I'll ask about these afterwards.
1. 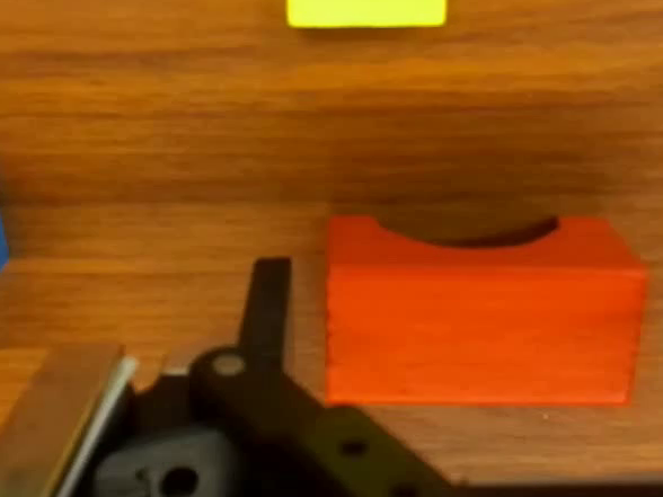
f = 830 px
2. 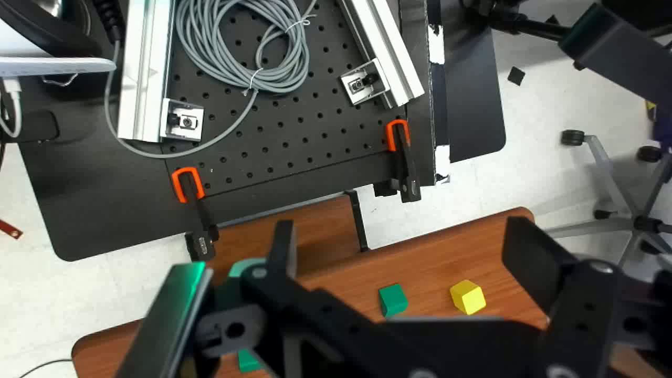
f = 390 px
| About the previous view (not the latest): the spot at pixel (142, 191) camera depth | 19.0 centimeters |
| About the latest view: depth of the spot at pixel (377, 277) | 49.2 centimeters |
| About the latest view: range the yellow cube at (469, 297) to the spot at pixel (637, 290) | 40.2 centimeters |
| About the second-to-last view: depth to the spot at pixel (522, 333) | 16.0 centimeters |
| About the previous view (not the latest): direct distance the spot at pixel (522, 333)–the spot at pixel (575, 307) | 1.1 centimeters |
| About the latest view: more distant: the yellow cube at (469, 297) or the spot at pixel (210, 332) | The yellow cube at (469, 297) |
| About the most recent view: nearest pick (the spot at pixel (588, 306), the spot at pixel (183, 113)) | The spot at pixel (588, 306) |
